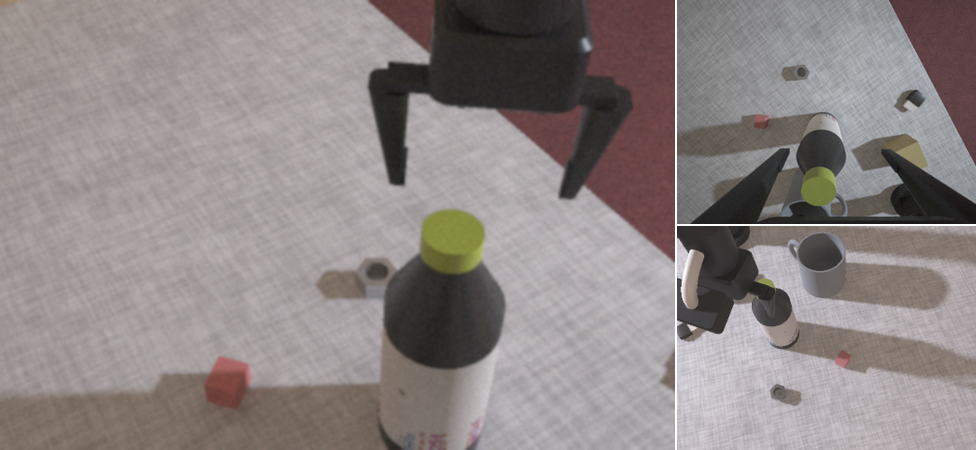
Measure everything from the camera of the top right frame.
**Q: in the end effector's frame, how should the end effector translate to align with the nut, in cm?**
left 5.8 / up 7.2

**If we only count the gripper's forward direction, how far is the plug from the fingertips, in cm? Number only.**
14.7

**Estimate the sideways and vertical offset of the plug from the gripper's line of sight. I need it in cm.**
right 16.4 / up 1.6

